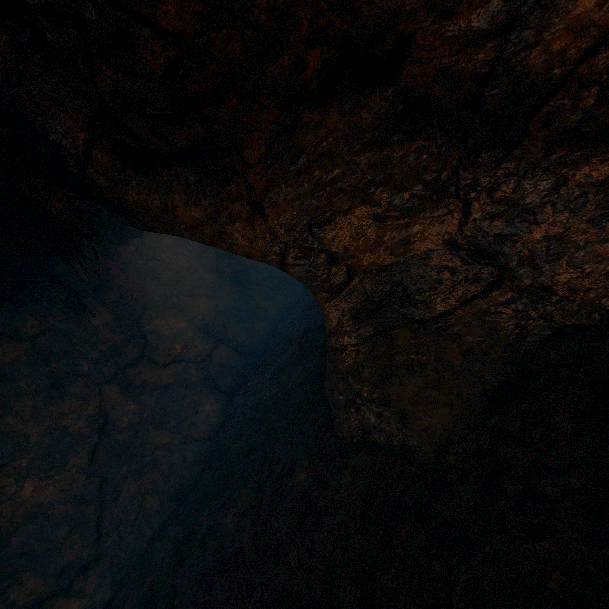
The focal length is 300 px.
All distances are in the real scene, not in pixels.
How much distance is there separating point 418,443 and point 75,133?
12.1 feet

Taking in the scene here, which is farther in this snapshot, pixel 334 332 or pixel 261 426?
pixel 261 426

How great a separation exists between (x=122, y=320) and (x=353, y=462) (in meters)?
6.42

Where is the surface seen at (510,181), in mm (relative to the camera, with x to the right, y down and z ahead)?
(1660, -993, 2453)

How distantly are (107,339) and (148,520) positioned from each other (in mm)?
3764

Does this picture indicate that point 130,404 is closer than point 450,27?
No

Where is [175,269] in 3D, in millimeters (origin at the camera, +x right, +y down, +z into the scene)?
(-3844, -1035, 9078)

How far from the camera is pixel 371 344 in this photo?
3.24 m

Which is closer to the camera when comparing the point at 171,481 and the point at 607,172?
the point at 607,172

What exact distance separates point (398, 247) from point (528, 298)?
3.97ft

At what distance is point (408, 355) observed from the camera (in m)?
3.07

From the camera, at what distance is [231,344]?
9281mm

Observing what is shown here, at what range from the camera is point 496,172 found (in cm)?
245

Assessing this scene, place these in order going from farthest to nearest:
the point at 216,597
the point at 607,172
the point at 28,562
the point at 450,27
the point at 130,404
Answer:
the point at 130,404 → the point at 28,562 → the point at 216,597 → the point at 607,172 → the point at 450,27

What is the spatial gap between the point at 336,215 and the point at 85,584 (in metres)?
6.53

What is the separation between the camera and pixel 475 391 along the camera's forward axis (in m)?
2.72

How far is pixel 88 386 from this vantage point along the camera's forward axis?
598cm

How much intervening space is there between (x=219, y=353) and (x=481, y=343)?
6.92 m

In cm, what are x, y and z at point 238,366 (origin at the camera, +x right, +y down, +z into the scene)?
(-177, 167, 816)

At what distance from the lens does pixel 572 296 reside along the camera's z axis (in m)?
2.40

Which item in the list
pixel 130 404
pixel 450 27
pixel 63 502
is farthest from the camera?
pixel 130 404

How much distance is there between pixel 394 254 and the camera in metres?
3.12

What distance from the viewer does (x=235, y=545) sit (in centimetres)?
356
